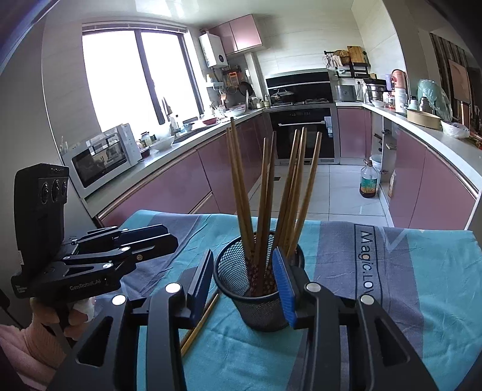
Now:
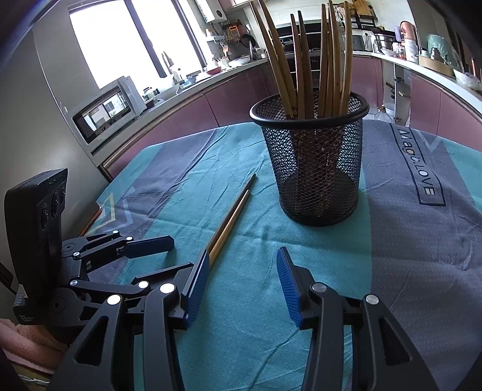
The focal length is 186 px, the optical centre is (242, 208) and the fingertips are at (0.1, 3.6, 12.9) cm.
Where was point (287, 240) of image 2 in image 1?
[239, 339]
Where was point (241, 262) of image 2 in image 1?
[208, 349]
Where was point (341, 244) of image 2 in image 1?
[277, 347]
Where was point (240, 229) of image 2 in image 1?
[209, 325]
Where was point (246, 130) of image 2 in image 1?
[224, 223]
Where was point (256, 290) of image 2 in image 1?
[216, 368]
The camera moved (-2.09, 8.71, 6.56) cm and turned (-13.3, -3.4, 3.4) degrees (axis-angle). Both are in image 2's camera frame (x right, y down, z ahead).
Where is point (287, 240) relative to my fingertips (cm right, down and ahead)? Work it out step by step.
In image 1: (239, 339)
Lens distortion: too large to triangulate
Depth ~ 15.4 cm
Right of the camera ~ 3.9 cm
Down from the camera ~ 2.8 cm
Offset = (right, down, depth) - fingertips = (3.9, 2.8, 15.4) - (0.1, 3.6, 12.9) = (3.8, -0.8, 2.5) cm
Between the fingers? no
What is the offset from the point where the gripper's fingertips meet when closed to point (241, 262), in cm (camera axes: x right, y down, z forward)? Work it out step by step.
In image 1: (208, 349)
Lens distortion: too large to triangulate
Depth ~ 15.5 cm
Right of the camera ~ -0.1 cm
Down from the camera ~ 4.7 cm
Offset = (right, down, depth) - fingertips = (-0.1, 4.7, 15.5) - (0.1, 3.6, 12.9) = (-0.2, 1.1, 2.6) cm
Between the fingers? no
